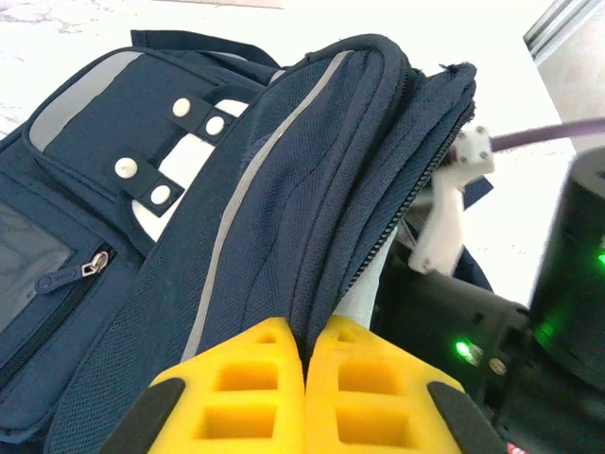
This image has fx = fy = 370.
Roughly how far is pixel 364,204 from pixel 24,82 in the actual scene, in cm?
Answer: 41.6 cm
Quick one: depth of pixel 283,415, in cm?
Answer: 5.5 cm
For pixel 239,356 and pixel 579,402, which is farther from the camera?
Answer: pixel 579,402
